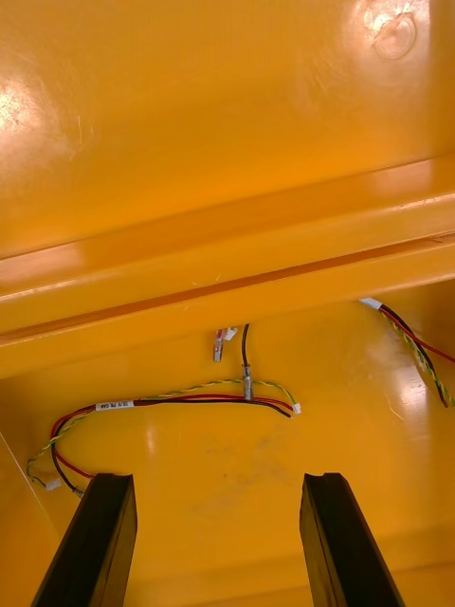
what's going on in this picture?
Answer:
a gripper's two dark fingers reach over a shiny yellow-orange bin with a few thin cables made of red, black and yellow-green wires lying in it.
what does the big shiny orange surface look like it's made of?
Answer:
it looks like smooth, glossy plastic.
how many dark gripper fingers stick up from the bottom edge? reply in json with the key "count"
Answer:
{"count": 2}
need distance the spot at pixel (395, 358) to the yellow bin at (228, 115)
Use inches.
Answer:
6.5 inches
